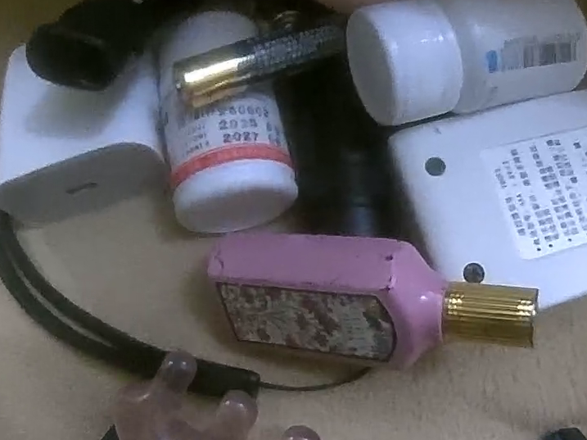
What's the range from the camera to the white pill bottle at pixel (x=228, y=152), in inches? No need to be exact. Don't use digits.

four inches

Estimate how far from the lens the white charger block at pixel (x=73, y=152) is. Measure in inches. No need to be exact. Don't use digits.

four inches

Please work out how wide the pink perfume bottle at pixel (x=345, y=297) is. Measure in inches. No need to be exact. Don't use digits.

one inch

